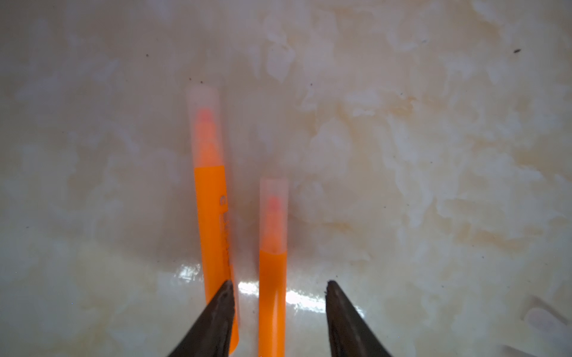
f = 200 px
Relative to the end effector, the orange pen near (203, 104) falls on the left.
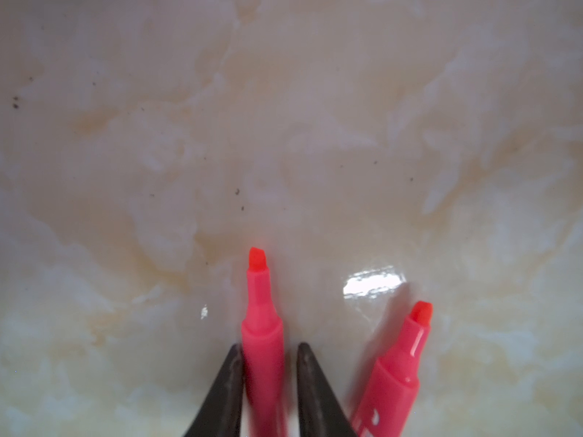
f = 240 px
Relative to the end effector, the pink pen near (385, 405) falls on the right.
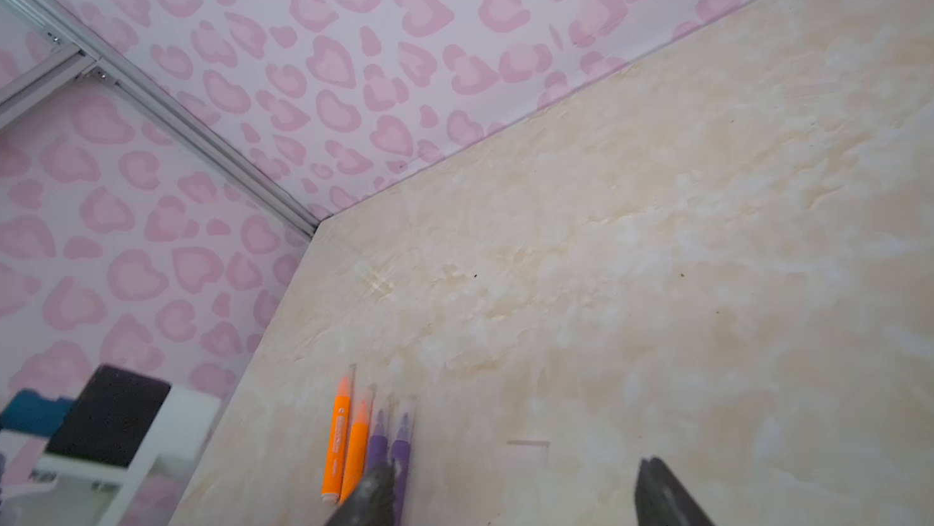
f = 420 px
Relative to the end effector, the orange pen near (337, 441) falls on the left.
